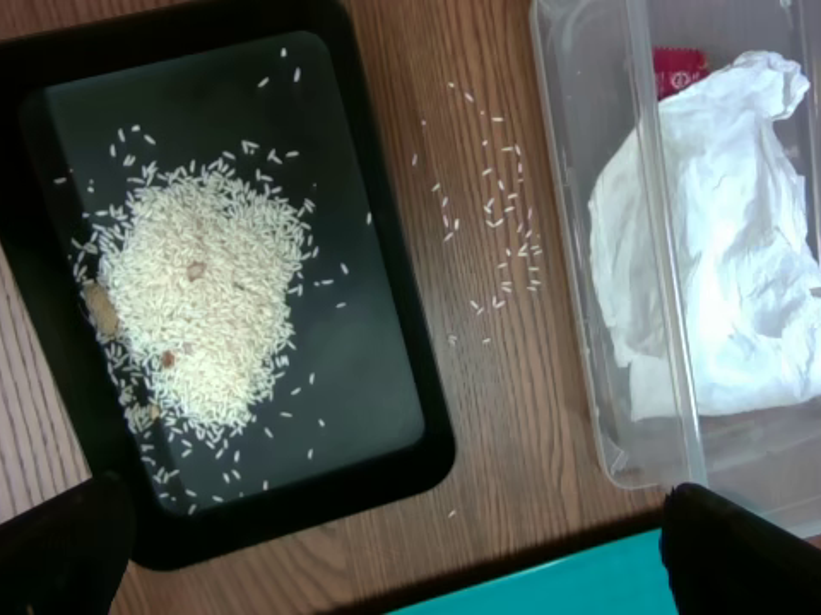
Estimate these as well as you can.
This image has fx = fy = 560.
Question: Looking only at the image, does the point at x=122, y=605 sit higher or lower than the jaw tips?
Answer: In the image, the point at x=122, y=605 appears lower than the jaw tips.

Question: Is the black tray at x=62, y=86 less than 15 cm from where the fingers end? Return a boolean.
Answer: false

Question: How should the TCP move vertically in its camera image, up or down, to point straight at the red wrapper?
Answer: To line up on the red wrapper, the camera view shows the gripper should go up.

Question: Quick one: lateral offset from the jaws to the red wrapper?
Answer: To line the gripper up with the red wrapper, it needs to move 14.9 cm right.

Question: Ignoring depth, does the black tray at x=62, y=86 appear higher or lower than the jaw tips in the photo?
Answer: In the photo, the black tray at x=62, y=86 appears higher than the jaw tips.

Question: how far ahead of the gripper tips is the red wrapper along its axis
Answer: In the pointing direction, the distance still to close between the jaws and the red wrapper is 24.8 cm.

